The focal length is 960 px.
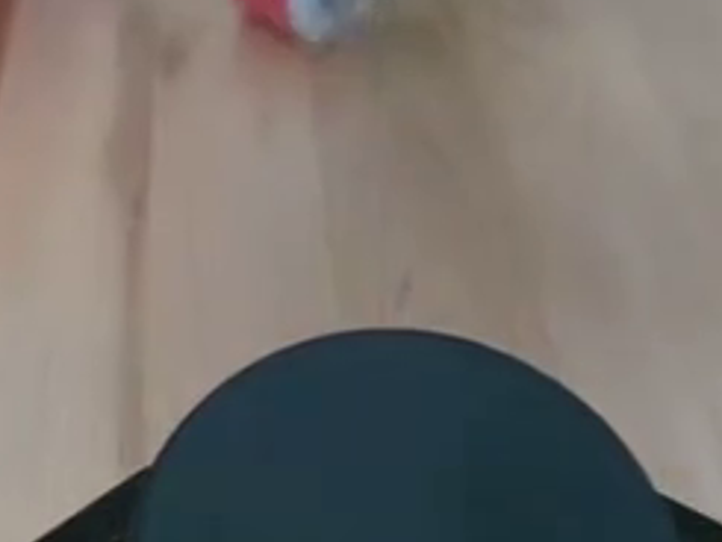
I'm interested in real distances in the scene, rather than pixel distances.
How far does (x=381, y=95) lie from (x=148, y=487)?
211mm

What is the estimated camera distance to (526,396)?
83 mm

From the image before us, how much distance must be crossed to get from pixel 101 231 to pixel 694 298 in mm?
146

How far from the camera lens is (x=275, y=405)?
0.265 ft

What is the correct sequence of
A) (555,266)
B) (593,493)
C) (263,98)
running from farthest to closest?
1. (263,98)
2. (555,266)
3. (593,493)

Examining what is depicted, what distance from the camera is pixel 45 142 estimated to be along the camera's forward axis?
0.27m

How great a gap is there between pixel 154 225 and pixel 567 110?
0.381 feet

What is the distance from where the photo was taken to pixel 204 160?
0.856 feet

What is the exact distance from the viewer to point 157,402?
21.1 cm

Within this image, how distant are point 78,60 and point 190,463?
0.786ft

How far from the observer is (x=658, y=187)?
24.9 cm

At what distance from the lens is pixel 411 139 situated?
0.864 ft

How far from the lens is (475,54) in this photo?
0.28 m

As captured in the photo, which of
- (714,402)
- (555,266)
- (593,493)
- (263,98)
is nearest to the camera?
(593,493)

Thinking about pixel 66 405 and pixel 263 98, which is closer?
pixel 66 405

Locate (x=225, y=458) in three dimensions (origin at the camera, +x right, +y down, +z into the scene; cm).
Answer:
(-1.1, 1.6, 7.8)

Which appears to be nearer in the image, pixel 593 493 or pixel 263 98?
pixel 593 493

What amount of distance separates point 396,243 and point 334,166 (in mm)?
32

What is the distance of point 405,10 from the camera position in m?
0.30

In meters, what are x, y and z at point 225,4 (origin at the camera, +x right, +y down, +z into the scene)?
(-0.044, -0.084, 0.306)

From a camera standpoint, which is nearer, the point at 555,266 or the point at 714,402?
the point at 714,402

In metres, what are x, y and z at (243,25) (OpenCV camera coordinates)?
(-0.037, -0.076, 0.299)

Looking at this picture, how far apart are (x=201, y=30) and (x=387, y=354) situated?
9.22 inches
